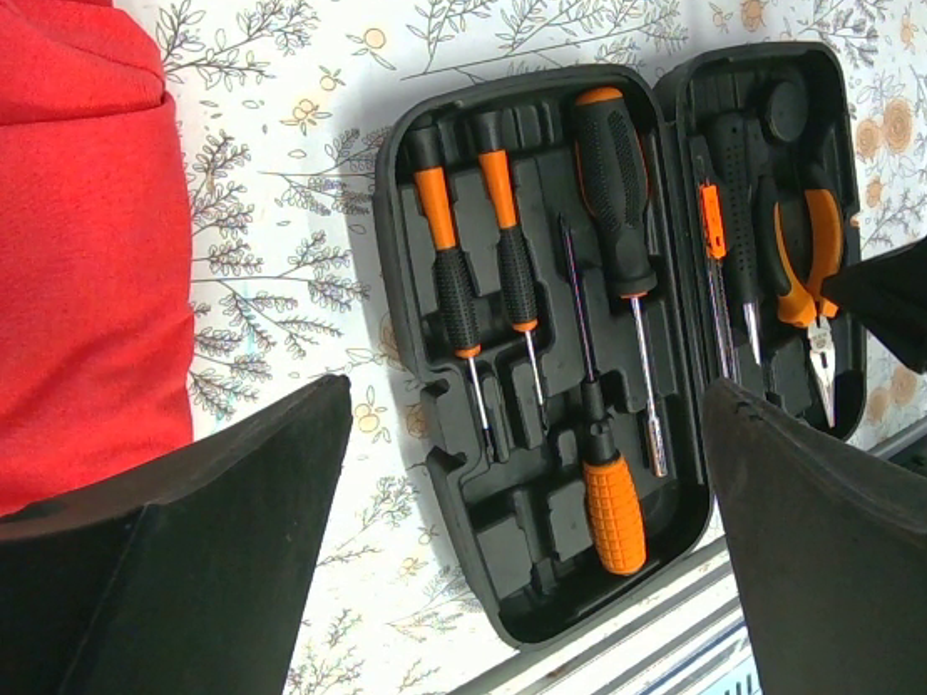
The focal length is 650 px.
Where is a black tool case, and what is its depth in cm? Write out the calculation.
Location: (514, 514)
Endpoints: (597, 65), (665, 564)
Size in pixels = √((665 − 597)² + (564 − 65)²) = 504 px
Actual size ≈ 25.0 cm
Depth = focal length × actual size / size in pixels = 650 × 25.0 / 504 = 32.2 cm
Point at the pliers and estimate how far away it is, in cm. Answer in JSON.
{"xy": [805, 308], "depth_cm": 38.1}
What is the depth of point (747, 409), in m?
0.12
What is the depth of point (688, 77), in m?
0.31
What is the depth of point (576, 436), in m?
0.32
